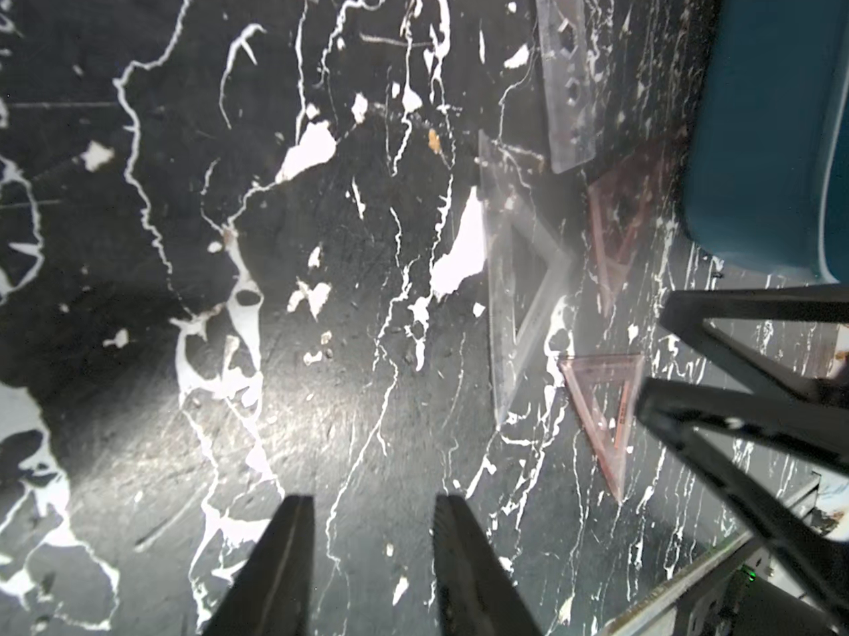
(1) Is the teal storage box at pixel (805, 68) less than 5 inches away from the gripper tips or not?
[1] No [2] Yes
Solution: 1
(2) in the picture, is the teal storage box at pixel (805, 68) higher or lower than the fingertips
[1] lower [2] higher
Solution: 2
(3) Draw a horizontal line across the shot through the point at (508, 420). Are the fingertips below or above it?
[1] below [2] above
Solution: 1
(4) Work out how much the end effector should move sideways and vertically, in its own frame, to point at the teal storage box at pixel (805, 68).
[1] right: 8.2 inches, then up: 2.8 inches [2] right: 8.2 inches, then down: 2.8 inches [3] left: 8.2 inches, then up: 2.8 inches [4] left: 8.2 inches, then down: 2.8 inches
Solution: 1
